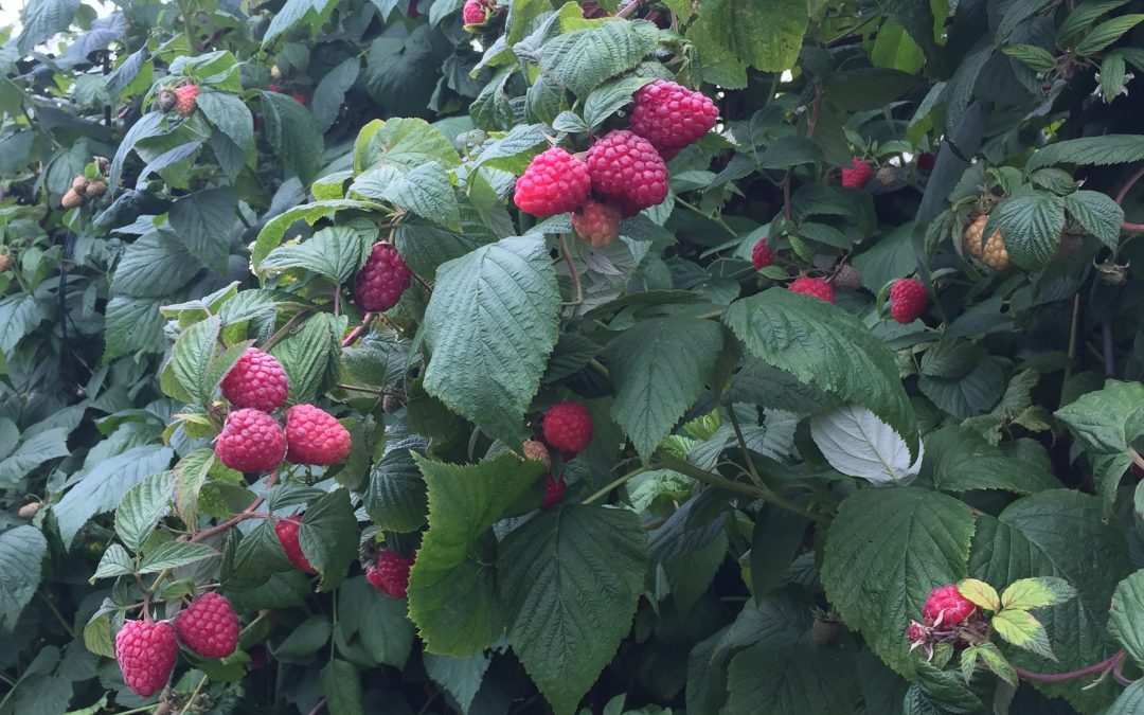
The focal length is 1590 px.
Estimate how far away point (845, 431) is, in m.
0.517
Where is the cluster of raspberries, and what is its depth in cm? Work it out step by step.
Position in the image: (618, 165)
Edges: (538, 215), (710, 99)
Size in pixels = √((710 − 538)² + (215 − 99)²) = 207 px
Actual size ≈ 6.0 cm
Depth = focal length × actual size / size in pixels = 1590 × 6.0 / 207 = 46.1 cm
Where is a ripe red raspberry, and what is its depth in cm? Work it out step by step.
Position in the image: (628, 171)
Edges: (600, 140), (658, 202)
Size in pixels = √((658 − 600)² + (202 − 140)²) = 85 px
Actual size ≈ 2.4 cm
Depth = focal length × actual size / size in pixels = 1590 × 2.4 / 85 = 44.9 cm
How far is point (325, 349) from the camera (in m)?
0.464
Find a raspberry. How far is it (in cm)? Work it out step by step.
Position in the image: (672, 114)
Edges: (631, 111), (714, 119)
Size in pixels = √((714 − 631)² + (119 − 111)²) = 83 px
Actual size ≈ 2.4 cm
Depth = focal length × actual size / size in pixels = 1590 × 2.4 / 83 = 46.0 cm
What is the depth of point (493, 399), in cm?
42.9
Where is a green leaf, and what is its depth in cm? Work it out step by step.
Position in the image: (494, 332)
Edges: (477, 424), (510, 238)
Size in pixels = √((510 − 477)² + (424 − 238)²) = 189 px
Actual size ≈ 5.2 cm
Depth = focal length × actual size / size in pixels = 1590 × 5.2 / 189 = 43.7 cm
